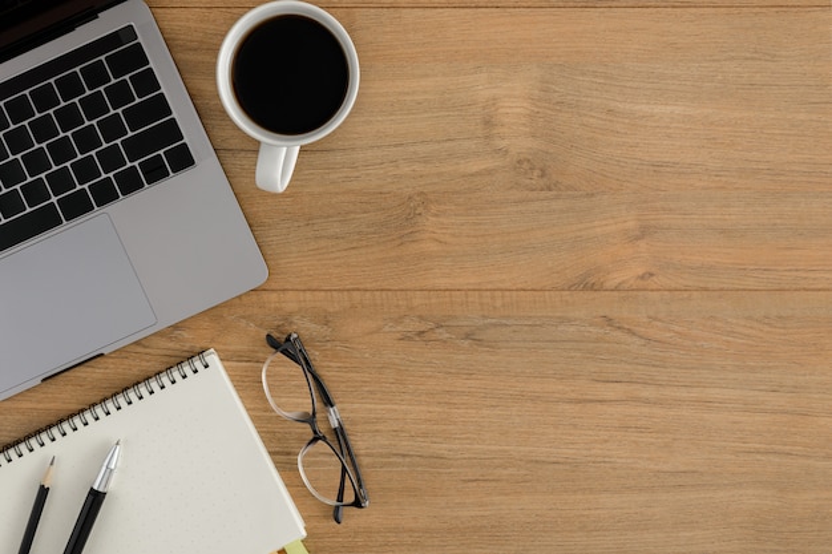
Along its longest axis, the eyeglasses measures 131 mm.
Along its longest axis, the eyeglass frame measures 133 mm.
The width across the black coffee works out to 75 mm.
